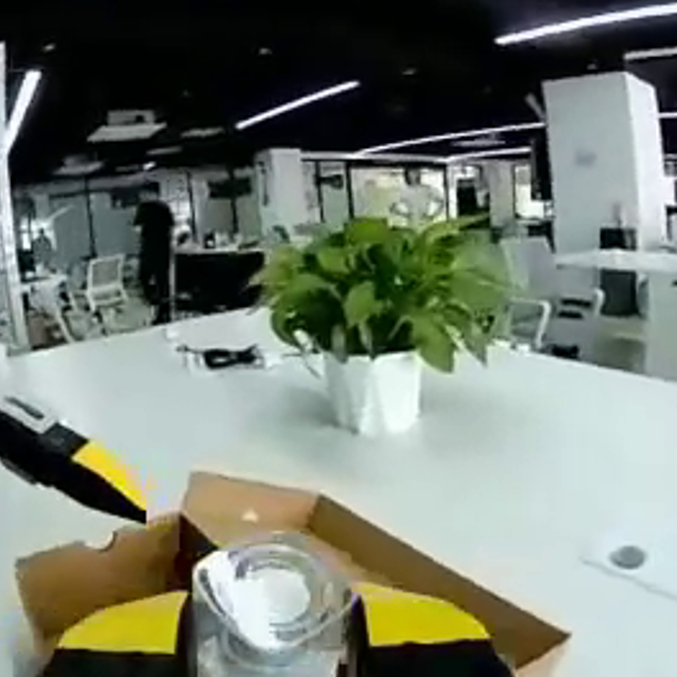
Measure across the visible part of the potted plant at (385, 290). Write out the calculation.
True size ≈ 24.1 cm
Opposite edges: (341, 229), (443, 371)
Size in pixels = √((443 - 341)² + (371 - 229)²) = 175 px
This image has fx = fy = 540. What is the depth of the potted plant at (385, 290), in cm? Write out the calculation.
Depth = focal length · true size / size in pixels = 540 · 24.1 / 175 = 74.4 cm
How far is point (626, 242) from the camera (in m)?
4.344
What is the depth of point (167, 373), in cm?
126.1
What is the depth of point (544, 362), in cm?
103.9
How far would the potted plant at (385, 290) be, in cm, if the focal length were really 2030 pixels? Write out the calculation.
Depth = focal length · true size / size in pixels = 2030 · 24.1 / 175 = 279.6 cm
